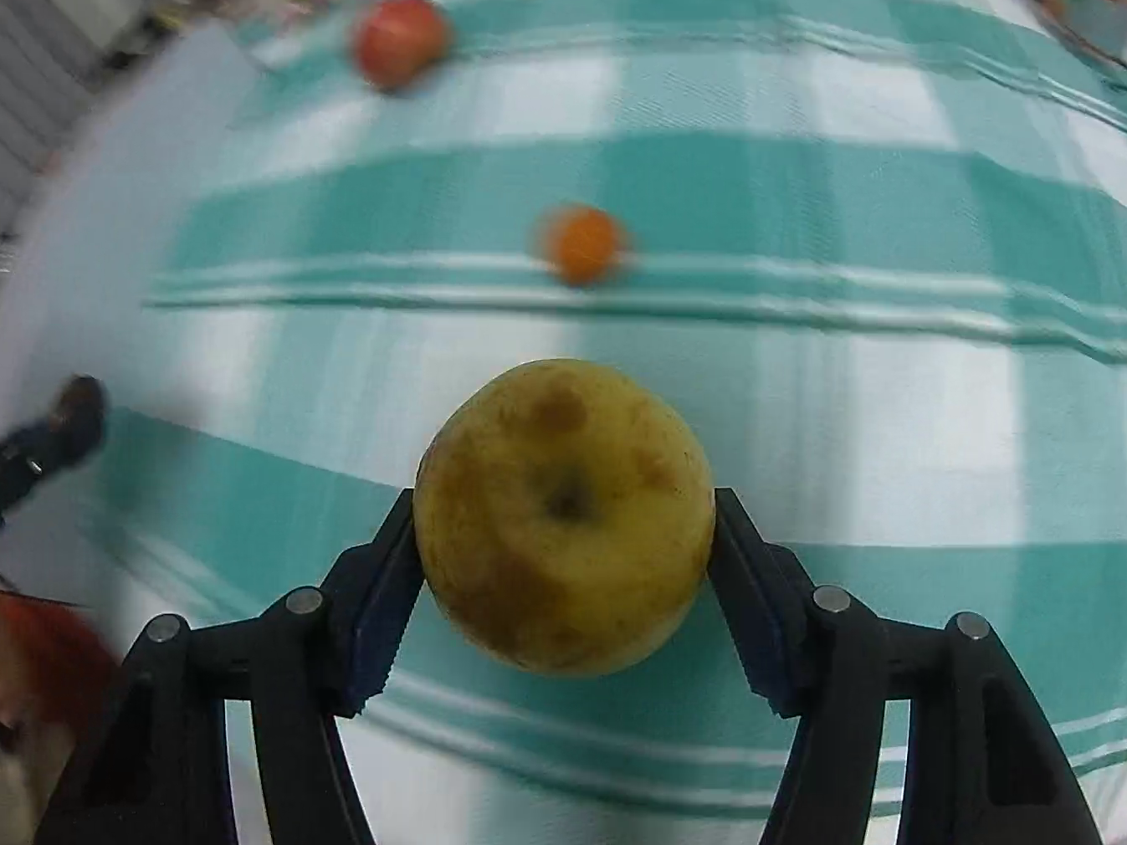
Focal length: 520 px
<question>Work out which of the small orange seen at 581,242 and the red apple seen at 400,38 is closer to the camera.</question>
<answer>the small orange</answer>
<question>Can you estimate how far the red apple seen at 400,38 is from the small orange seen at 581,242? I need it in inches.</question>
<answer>7.7 inches</answer>
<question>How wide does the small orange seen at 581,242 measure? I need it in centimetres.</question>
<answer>3.3 centimetres</answer>
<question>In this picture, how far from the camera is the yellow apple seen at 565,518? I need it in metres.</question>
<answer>0.089 metres</answer>
